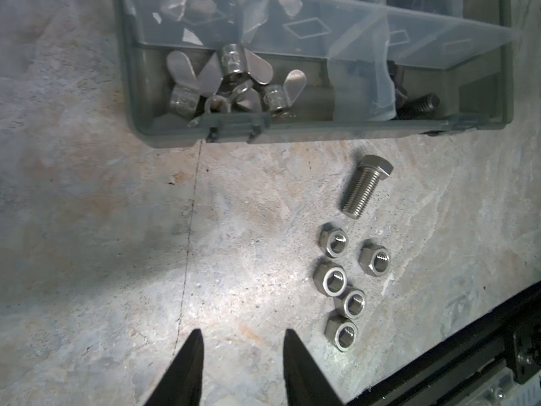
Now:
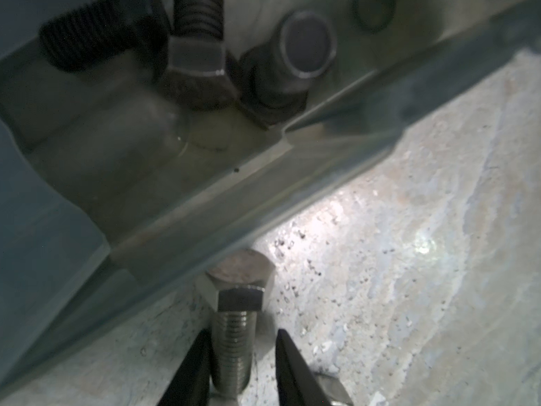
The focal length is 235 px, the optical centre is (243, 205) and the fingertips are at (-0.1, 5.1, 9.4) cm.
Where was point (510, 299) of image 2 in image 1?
[447, 255]
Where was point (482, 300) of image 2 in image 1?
[438, 248]
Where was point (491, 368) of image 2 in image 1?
[435, 290]
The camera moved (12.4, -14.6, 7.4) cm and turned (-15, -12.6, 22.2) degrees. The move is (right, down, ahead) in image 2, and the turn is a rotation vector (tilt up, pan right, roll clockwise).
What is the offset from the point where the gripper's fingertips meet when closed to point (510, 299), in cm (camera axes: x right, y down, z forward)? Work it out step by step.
In image 1: (447, 255)
Lens distortion: small
Without the rotation = (447, 255) rotated by (15, 12.6, -22.2) degrees = (561, 82)
Shift in y = 82 - 299 = -217 px
Pixels from centre = 82 - 205 = -123 px
Depth = (focal length * move down - pixels from centre * move ahead) / shift = (235 * (-14.6) - (-123) * 7.4) / (-217) = (-3431 - (-910.2)) / (-217) = -2520.8 / (-217) = 11.6 cm
Right of the camera ~ 13.3 cm
Down from the camera ~ 4.3 cm
From the fingertips = (right, down, depth) - fingertips = (13.3, 4.3, 11.6) - (-0.1, 5.1, 9.4) = (13.4, -0.8, 2.2) cm
Is that point where the fingertips would close? no
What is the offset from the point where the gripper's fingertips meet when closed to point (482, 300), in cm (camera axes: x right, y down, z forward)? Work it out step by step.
In image 1: (438, 248)
Lens distortion: small
Without the rotation = (438, 248) rotated by (15, 12.6, -22.2) degrees = (545, 78)
Shift in y = 78 - 300 = -222 px
Pixels from centre = 78 - 205 = -127 px
Depth = (focal length * move down - pixels from centre * move ahead) / shift = (235 * (-14.6) - (-127) * 7.4) / (-222) = (-3431 - (-939.8)) / (-222) = -2491.2 / (-222) = 11.2 cm
Right of the camera ~ 11.5 cm
Down from the camera ~ 4.3 cm
From the fingertips = (right, down, depth) - fingertips = (11.5, 4.3, 11.2) - (-0.1, 5.1, 9.4) = (11.6, -0.8, 1.8) cm
Is that point where the fingertips would close? no
